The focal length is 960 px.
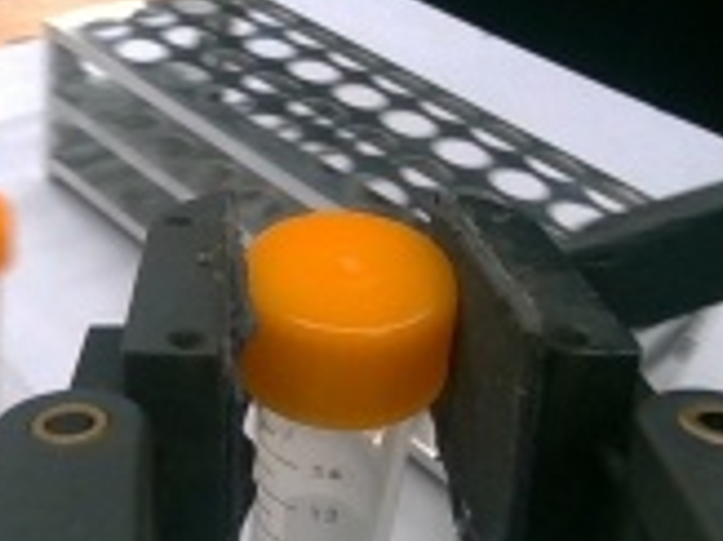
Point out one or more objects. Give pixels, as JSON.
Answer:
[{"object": "empty metal wire rack", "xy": [357, 86]}, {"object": "clear graduated tube", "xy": [343, 312]}]

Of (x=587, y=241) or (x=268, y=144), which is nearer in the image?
(x=587, y=241)

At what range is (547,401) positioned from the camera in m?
0.078

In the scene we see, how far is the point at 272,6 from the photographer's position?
0.410 metres

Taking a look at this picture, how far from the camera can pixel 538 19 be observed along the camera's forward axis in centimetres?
132.2

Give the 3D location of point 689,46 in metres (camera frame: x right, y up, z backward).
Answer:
(0.382, 0.265, -1.191)

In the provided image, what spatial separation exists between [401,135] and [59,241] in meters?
0.140

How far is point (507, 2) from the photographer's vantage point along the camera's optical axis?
4.432 feet

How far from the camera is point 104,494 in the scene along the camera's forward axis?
0.198 feet

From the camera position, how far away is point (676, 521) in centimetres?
6.4

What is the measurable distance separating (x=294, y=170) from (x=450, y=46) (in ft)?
1.071

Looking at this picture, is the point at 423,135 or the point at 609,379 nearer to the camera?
the point at 609,379

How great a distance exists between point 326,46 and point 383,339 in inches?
12.19

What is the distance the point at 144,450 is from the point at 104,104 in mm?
318

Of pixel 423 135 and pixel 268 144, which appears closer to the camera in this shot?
pixel 268 144

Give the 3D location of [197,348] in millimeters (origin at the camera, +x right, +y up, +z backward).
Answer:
(-13, -6, -75)

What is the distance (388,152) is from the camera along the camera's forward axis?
0.324 metres

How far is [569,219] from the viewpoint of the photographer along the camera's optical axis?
1.019 feet
